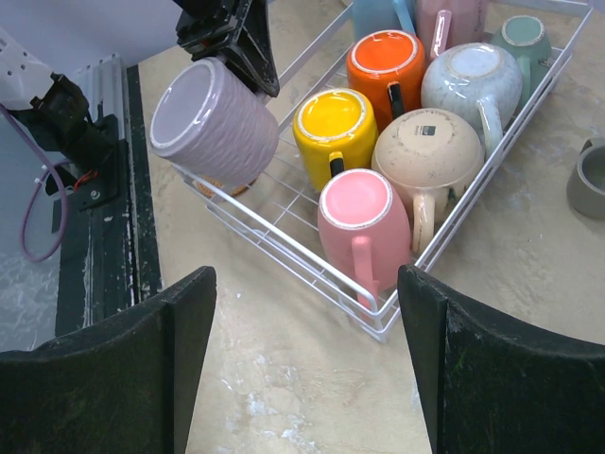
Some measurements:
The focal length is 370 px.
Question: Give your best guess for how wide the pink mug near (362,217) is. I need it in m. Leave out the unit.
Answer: 0.073

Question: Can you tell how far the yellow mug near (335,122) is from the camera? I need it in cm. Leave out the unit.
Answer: 36.3

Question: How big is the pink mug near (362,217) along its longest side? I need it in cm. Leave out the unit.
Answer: 10.5

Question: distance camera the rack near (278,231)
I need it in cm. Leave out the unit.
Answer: 31.0

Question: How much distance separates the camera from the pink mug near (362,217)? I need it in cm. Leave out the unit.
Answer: 28.4

